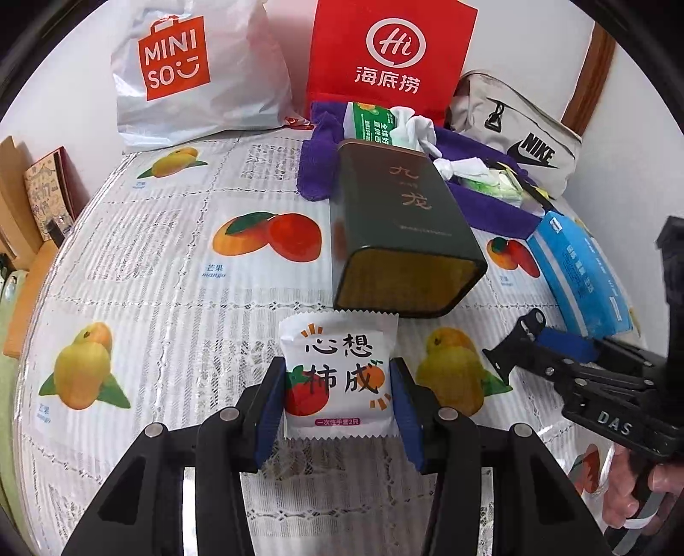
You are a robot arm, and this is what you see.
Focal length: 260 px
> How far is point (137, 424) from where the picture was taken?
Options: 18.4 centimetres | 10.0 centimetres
10.0 centimetres
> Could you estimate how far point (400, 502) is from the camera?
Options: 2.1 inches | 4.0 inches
4.0 inches
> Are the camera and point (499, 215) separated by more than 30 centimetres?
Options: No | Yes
No
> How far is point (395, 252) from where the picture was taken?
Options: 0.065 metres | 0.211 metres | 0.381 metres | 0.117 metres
0.117 metres
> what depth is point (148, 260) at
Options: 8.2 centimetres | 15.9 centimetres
15.9 centimetres
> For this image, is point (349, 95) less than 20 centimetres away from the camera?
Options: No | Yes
No
